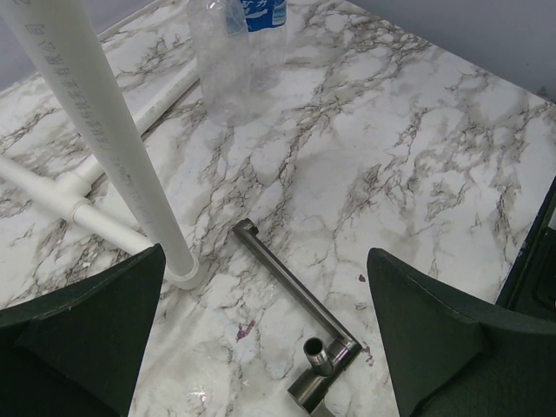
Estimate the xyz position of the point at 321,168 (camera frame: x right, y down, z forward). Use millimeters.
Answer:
(55, -62, 471)

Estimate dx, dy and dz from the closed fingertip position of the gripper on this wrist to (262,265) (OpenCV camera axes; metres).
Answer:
(-0.015, 0.043, 0.253)

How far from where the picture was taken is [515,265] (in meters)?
0.42

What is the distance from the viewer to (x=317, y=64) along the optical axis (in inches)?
22.32

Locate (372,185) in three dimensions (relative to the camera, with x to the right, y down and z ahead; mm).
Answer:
(124, -37, 462)

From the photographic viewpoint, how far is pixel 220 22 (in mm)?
358

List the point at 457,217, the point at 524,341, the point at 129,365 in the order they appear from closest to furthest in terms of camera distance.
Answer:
the point at 524,341 → the point at 129,365 → the point at 457,217

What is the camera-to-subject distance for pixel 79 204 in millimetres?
394

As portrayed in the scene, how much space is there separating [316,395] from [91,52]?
31.9cm

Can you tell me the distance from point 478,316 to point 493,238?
0.43 meters

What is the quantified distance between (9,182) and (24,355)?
453mm

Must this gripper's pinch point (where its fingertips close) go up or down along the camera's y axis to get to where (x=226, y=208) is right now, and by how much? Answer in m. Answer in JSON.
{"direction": "up", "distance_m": 0.025}

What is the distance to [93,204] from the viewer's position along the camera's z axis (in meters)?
0.43

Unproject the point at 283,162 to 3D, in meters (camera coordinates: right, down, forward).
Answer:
(0.004, -0.070, 0.472)

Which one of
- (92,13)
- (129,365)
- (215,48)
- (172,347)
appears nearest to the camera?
(129,365)

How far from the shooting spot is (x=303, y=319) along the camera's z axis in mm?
376

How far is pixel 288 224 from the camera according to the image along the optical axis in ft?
1.41

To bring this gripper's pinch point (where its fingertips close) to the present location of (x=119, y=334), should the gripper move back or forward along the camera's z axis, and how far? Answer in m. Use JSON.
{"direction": "back", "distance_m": 0.041}

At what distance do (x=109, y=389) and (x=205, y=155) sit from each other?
15.56 inches

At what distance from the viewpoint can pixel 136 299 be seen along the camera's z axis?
12.1 cm

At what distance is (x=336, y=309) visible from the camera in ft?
1.26

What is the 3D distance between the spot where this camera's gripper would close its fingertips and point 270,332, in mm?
245

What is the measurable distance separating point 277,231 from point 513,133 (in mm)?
405

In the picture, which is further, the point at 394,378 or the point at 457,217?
the point at 457,217

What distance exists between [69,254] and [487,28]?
73.1cm

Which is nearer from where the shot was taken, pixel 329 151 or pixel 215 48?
pixel 215 48

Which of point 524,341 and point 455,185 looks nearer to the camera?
point 524,341
